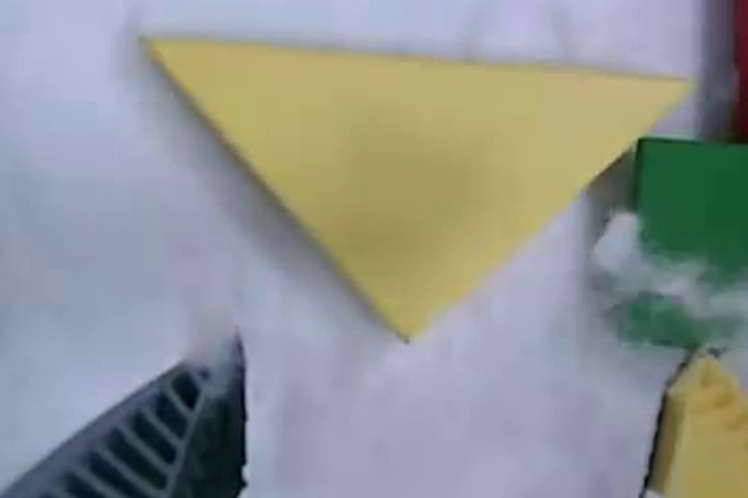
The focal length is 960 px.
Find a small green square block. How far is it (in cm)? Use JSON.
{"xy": [734, 207], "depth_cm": 14.7}
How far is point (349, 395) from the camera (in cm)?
15.6
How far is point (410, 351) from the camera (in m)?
0.157
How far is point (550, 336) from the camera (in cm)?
15.8
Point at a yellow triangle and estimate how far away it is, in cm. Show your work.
Location: (419, 169)
Endpoints: (398, 331), (418, 58)
Apparent size = sqrt((418 - 398)**2 + (331 - 58)**2) = 274 px
Actual size ~ 4.2 cm
Distance = focal length * actual size / apparent size = 960 * 4.2 / 274 = 14.7 cm
